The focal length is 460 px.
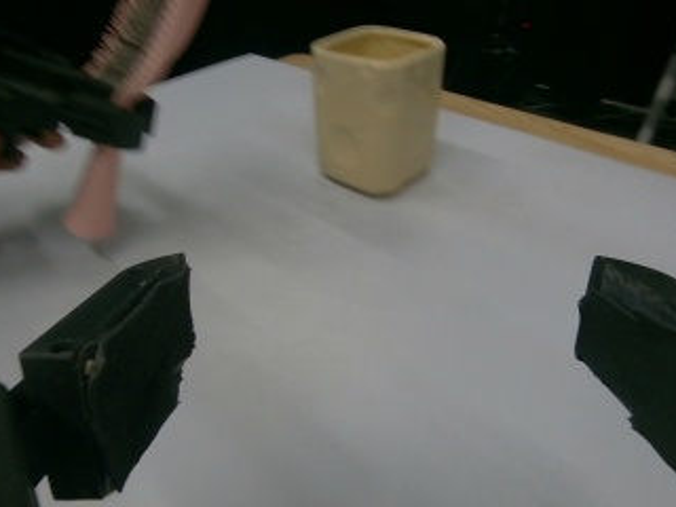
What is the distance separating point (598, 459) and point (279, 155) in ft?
1.137

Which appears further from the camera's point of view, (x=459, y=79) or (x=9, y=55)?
(x=459, y=79)

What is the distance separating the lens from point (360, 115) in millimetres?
334

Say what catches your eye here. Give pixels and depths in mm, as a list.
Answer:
- cup [377, 104]: 322 mm
- brush handle [96, 199]: 288 mm

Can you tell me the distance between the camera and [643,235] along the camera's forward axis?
330mm

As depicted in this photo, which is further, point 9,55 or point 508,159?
point 508,159

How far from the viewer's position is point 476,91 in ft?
5.431

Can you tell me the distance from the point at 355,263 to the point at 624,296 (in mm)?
240

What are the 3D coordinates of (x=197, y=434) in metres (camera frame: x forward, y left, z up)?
(0.224, 0.069, -0.088)

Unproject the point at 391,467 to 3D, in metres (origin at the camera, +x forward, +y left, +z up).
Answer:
(0.208, -0.024, -0.097)

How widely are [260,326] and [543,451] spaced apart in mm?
163

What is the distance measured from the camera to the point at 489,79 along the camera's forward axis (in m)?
1.742

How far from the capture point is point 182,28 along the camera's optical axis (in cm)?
23.1

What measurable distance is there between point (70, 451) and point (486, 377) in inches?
8.56

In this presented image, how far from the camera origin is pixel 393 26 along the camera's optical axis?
5.001 feet

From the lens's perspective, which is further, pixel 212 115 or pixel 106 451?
pixel 212 115

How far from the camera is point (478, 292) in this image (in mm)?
292

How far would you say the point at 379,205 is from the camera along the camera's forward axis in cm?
37.1
